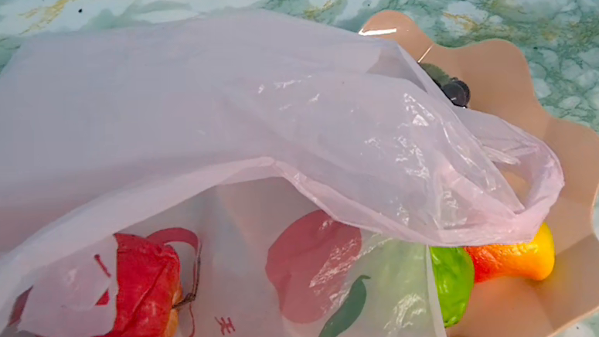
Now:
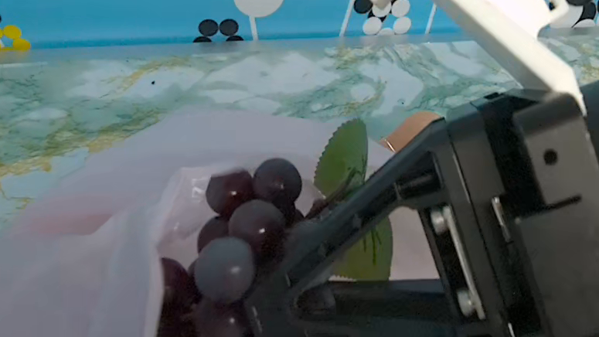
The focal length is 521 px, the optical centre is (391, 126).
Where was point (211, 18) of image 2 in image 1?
out of view
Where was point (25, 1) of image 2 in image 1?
out of view
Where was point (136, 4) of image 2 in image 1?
out of view
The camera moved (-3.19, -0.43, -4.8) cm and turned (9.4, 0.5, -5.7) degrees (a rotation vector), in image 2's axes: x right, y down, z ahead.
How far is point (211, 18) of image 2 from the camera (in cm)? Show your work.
Same point in image 1: out of view, so can't triangulate
Depth ≈ 56.0 cm
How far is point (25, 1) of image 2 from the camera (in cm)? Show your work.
Same point in image 1: out of view, so can't triangulate
Depth ≈ 47.6 cm
